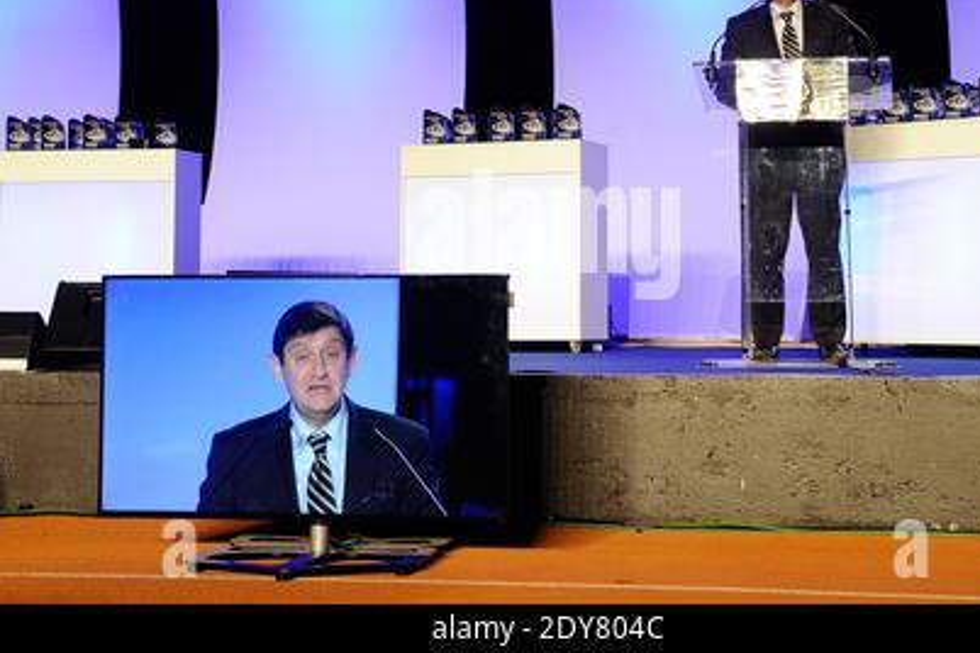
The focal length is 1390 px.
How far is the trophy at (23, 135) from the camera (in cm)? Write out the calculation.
Endpoints: (6, 133), (40, 133)
Actual size ≈ 18.4 cm
Size in pixels = 40 - 6 = 34 px
Depth = focal length × actual size / size in pixels = 1390 × 18.4 / 34 = 752.2 cm
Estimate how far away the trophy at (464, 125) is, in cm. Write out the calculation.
Endpoints: (463, 108), (463, 143)
Actual size ≈ 16.9 cm
Size in pixels = 143 - 108 = 35 px
Depth = focal length × actual size / size in pixels = 1390 × 16.9 / 35 = 671.2 cm
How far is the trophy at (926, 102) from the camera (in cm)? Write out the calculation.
Endpoints: (926, 87), (926, 120)
Actual size ≈ 14.6 cm
Size in pixels = 120 - 87 = 33 px
Depth = focal length × actual size / size in pixels = 1390 × 14.6 / 33 = 615.0 cm
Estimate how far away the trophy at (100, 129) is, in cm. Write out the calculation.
Endpoints: (91, 115), (91, 149)
Actual size ≈ 18.2 cm
Size in pixels = 149 - 115 = 34 px
Depth = focal length × actual size / size in pixels = 1390 × 18.2 / 34 = 744.1 cm
